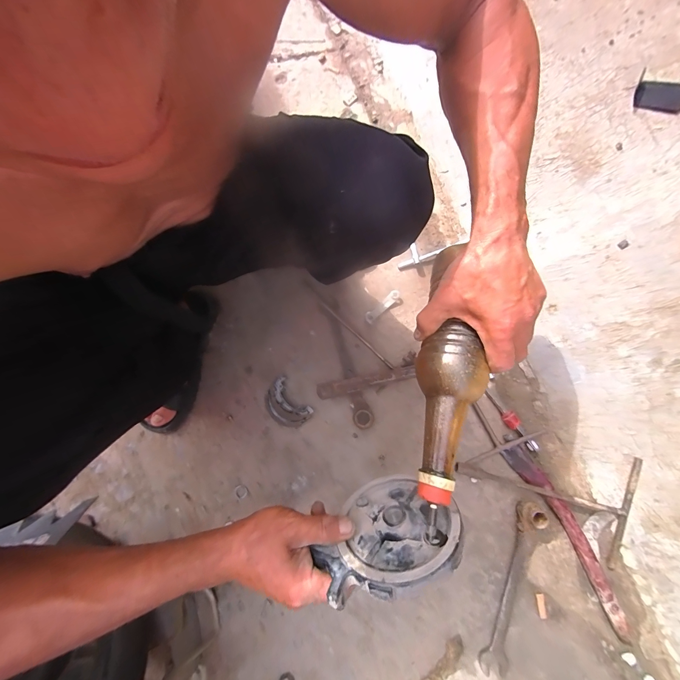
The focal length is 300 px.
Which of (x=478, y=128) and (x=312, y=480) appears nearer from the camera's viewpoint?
(x=478, y=128)

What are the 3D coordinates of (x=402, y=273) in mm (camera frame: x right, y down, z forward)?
(142, -150, 669)

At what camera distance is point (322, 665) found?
49.5cm

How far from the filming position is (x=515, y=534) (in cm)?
53.6

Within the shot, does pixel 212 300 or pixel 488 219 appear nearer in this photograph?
pixel 488 219

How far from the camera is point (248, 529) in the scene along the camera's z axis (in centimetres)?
28.1

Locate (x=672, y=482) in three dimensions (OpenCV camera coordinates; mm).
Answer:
(556, 238, 495)

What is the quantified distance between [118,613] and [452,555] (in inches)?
10.54

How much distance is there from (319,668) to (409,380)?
50.8 cm

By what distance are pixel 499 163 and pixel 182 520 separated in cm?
71.9

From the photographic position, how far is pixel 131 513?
55.5 cm

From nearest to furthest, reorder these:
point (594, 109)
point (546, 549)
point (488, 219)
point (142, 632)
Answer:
point (488, 219), point (142, 632), point (546, 549), point (594, 109)

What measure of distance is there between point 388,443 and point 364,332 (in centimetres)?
22.9

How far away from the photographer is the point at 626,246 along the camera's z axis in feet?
1.889

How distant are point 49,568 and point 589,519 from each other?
0.760 metres

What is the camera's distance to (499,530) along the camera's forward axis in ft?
1.784

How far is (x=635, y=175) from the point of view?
60.2 cm

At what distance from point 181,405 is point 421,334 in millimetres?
496

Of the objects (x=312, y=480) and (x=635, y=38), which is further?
(x=635, y=38)

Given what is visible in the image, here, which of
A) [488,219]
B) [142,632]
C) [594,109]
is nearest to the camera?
[488,219]

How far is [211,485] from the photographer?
563 mm

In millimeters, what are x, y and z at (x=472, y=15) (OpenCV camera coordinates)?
(119, -293, 267)

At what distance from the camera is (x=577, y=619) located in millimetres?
507
